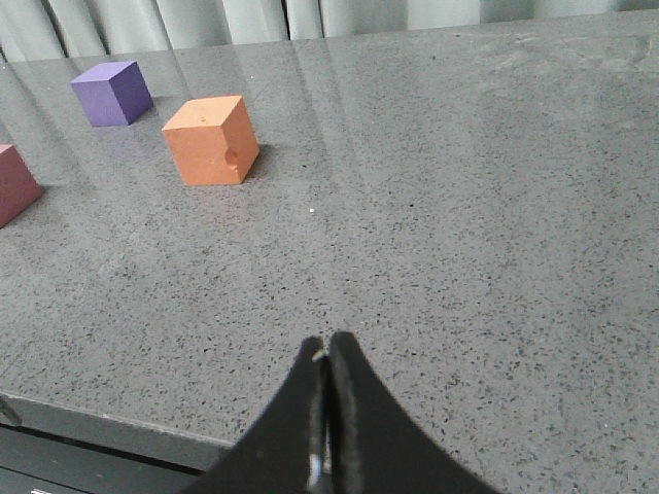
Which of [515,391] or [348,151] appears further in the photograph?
[348,151]

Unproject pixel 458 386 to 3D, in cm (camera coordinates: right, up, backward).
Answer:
(7.1, -8.1, -27.2)

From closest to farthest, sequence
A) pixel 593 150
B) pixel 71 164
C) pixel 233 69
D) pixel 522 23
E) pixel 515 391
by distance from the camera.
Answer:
pixel 515 391, pixel 593 150, pixel 71 164, pixel 522 23, pixel 233 69

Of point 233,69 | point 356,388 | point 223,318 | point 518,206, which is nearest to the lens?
point 356,388

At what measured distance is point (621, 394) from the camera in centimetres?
25.3

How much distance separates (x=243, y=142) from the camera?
1.589 ft

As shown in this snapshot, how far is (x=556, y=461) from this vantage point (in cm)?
23.4

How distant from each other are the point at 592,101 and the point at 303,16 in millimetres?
447

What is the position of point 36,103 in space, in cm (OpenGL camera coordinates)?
(-43.5, 19.8, -76.9)

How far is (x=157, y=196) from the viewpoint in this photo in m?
0.491

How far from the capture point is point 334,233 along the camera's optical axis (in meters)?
0.394

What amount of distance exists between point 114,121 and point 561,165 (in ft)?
1.709

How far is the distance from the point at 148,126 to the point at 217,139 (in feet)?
0.715

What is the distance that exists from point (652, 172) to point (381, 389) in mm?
382

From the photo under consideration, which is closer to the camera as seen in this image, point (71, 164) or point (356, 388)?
point (356, 388)

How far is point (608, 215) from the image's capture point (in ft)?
1.160

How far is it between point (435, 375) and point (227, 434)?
0.118 m

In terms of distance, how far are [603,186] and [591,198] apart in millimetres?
17

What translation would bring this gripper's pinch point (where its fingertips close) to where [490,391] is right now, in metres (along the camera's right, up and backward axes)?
(0.083, -0.050, -0.150)

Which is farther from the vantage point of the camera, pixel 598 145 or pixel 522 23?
pixel 522 23

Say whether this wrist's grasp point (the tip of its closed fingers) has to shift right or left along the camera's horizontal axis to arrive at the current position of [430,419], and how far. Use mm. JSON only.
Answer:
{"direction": "right", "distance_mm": 51}

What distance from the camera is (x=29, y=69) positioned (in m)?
0.929

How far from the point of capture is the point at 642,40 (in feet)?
1.837

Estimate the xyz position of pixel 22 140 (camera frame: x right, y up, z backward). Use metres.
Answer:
(-0.394, 0.123, -0.664)

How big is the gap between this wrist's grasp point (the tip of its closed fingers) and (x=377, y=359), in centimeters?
18.5

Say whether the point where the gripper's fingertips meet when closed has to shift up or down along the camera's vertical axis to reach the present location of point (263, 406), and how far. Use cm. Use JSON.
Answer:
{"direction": "down", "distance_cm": 6.4}

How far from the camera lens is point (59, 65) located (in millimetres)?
910
